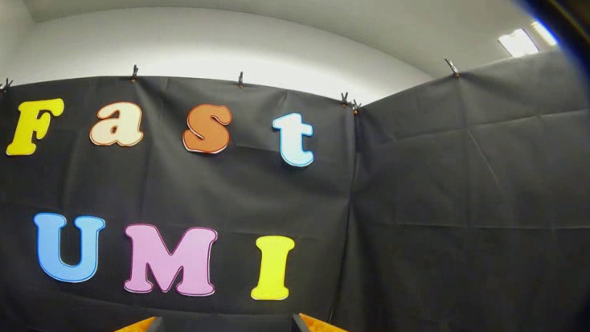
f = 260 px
Range to pixel <138, 168>?
Options: 904 mm | 1692 mm

904 mm

Depth check: which is nearer the camera, pixel <349, 76> or pixel <114, 211>?
Options: pixel <349, 76> | pixel <114, 211>

pixel <114, 211>

Which one is more distant from the lens: pixel <96, 205> or pixel <161, 137>?
Options: pixel <96, 205> | pixel <161, 137>

pixel <161, 137>

From the camera, how far is pixel <356, 139>?
Options: 8706 mm | 1284 mm | 2430 mm | 4600 mm

1284 mm

Need depth of pixel <167, 313> from the camera.
Options: 754 mm | 1470 mm | 2863 mm

754 mm

Estimate the distance that separates pixel <349, 76> and pixel <161, 137>.
Options: 2635 mm | 1557 mm

1557 mm

